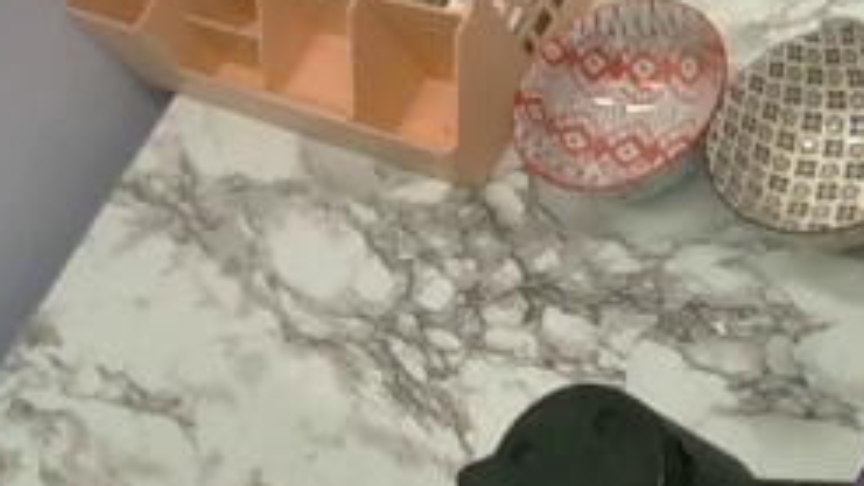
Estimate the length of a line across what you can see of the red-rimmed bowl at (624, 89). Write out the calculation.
Actual size ~ 11.2 cm
Edge pixels: (519, 96), (722, 96)
Size in pixels = 722 - 519 = 203 px
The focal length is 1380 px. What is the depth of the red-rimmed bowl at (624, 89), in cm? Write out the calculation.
Distance = focal length * actual size / size in pixels = 1380 * 11.2 / 203 = 76.1 cm
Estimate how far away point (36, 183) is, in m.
0.968
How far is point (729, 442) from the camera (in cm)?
67.0
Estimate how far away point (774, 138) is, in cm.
69.0
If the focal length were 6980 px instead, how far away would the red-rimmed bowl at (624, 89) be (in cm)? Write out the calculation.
Distance = focal length * actual size / size in pixels = 6980 * 11.2 / 203 = 385.1 cm
